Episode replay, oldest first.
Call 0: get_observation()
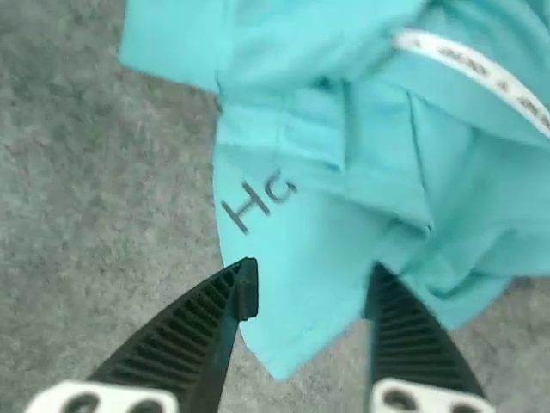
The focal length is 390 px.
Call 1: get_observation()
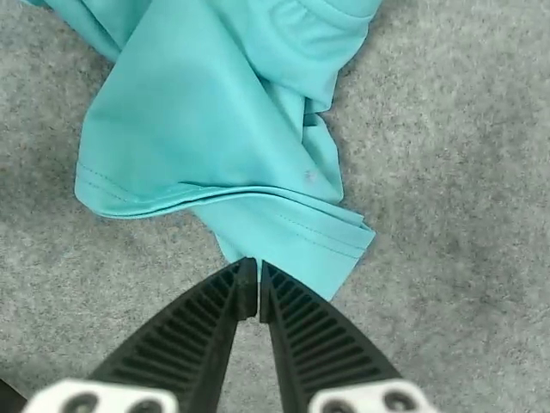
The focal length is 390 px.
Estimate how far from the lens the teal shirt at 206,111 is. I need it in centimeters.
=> Approximately 19.9 cm.
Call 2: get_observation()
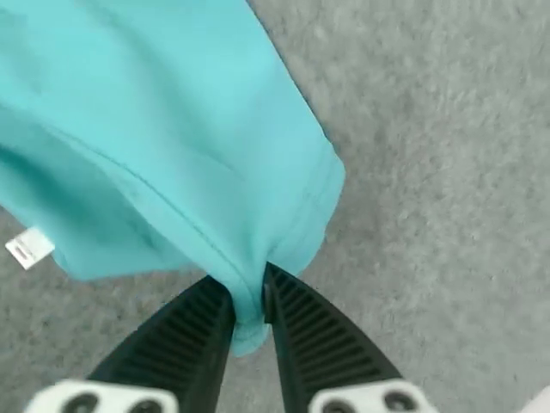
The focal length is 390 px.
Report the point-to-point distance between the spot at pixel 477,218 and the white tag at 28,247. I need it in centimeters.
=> Roughly 30.6 cm in a straight line.
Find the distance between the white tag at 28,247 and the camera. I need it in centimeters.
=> Depth: 19.2 cm.
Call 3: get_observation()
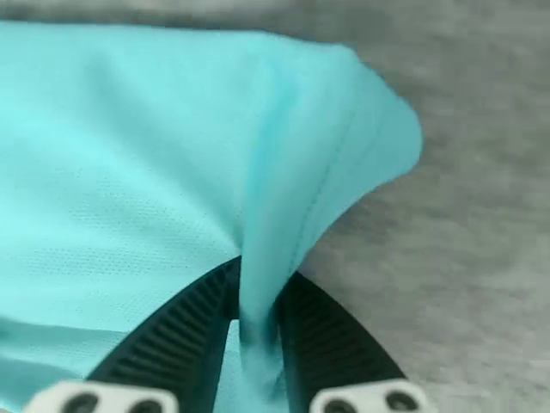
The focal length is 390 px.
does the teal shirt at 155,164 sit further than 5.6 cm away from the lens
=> Yep.
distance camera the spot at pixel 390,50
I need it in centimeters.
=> 9.6 cm.
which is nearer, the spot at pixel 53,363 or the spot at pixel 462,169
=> That would be the spot at pixel 462,169.
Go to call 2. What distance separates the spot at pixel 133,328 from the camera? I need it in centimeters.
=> Looks like 22.9 cm.
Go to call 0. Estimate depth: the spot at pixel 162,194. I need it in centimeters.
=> About 19.2 cm from the camera.
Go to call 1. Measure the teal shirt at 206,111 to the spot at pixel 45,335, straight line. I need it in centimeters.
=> Somewhere around 18.6 cm.
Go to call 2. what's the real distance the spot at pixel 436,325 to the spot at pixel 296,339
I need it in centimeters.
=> Around 27.5 cm, point to point.
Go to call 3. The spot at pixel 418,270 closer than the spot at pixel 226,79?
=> Nope.
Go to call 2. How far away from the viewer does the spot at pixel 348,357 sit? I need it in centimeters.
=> I'd say 8.9 cm.
